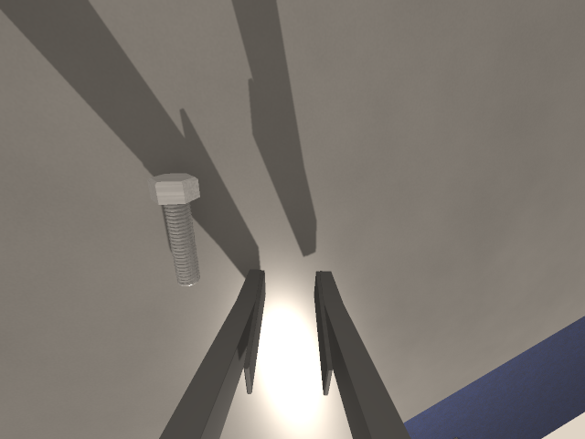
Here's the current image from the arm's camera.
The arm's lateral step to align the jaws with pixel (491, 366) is 0.165m right.
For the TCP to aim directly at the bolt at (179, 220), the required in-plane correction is 0.035m left and 0.034m up.
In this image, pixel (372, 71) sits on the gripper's right.
